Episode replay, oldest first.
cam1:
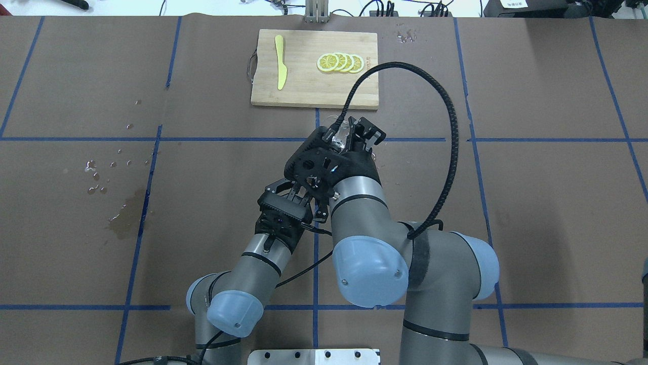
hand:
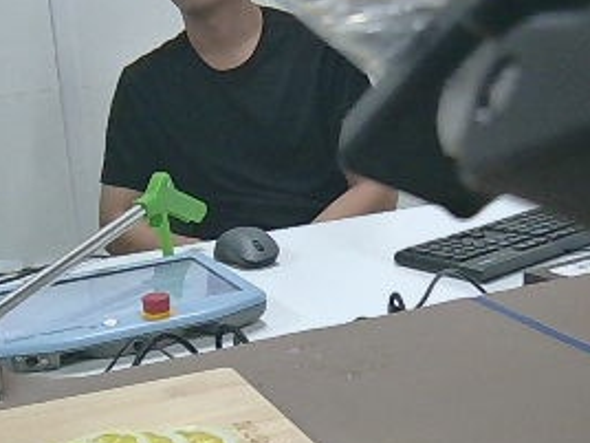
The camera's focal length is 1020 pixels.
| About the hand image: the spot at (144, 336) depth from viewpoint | 100 cm |
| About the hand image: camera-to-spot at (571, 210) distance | 9 cm |
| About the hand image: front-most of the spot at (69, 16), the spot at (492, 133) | The spot at (492, 133) |
